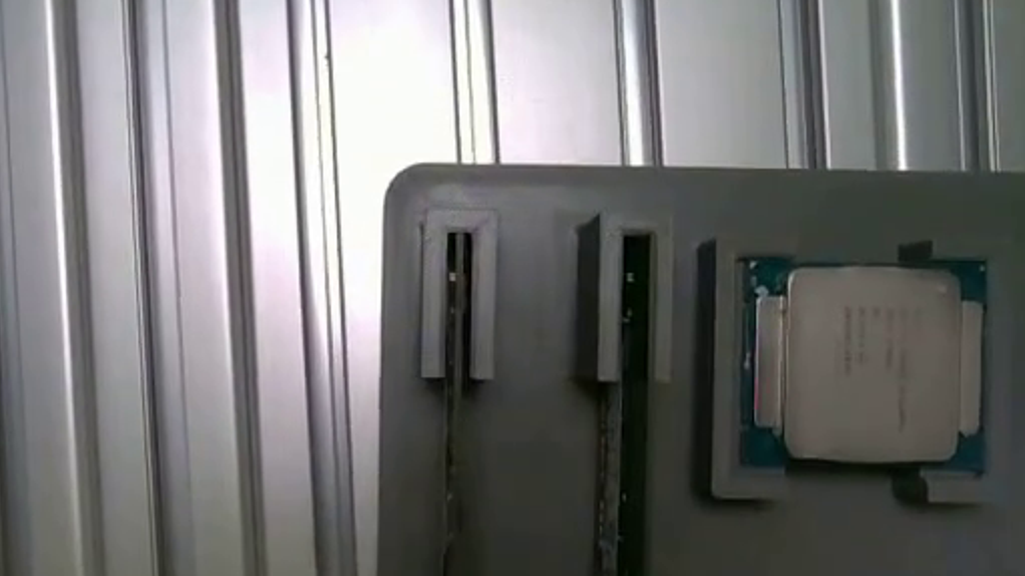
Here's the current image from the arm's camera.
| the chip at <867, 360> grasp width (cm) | 5.1 |
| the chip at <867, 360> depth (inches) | 6.6 |
